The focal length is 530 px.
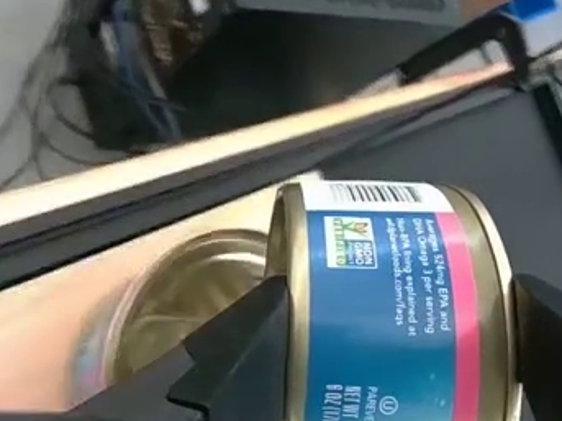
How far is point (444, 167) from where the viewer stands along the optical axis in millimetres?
406

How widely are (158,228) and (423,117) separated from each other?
0.233 metres

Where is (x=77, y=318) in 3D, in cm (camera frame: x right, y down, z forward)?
(-6.4, 3.4, 17.7)

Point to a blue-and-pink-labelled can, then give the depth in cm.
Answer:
[390, 341], 9.1 cm

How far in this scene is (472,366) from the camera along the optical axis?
0.091 metres

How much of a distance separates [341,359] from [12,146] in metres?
1.088

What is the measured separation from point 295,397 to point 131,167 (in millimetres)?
177

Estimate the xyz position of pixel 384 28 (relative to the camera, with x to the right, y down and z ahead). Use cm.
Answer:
(18.4, -32.2, 92.4)

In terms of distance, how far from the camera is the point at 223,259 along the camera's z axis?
0.556ft

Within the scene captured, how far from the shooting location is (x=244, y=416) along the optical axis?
7.2 centimetres

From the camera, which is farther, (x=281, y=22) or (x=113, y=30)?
(x=113, y=30)

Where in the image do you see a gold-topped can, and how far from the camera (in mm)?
[172, 307], 161 mm

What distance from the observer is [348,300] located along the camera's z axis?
93 mm

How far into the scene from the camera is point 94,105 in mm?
1073

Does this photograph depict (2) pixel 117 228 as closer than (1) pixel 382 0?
Yes

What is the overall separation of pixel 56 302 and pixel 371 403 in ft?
0.395

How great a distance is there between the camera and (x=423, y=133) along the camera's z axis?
15.76 inches

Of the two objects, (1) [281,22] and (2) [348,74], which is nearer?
(1) [281,22]

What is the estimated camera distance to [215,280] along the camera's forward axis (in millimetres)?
168
